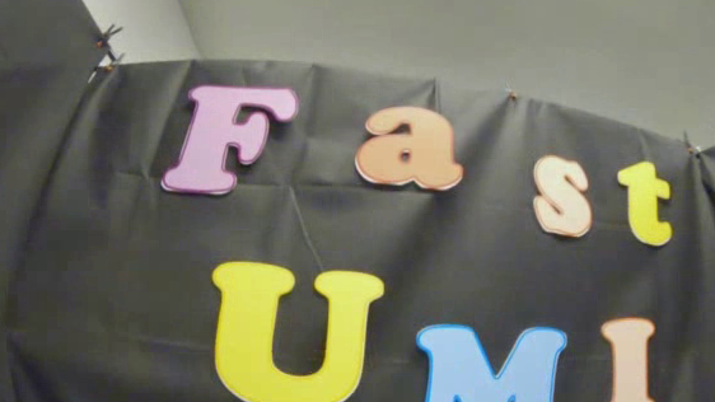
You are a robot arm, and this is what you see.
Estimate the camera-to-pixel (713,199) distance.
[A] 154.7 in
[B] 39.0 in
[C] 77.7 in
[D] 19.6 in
B
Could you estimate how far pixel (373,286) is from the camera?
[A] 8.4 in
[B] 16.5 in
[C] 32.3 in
C
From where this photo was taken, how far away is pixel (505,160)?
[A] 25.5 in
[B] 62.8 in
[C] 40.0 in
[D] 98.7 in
C
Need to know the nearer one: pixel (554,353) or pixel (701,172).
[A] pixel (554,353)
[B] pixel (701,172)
A
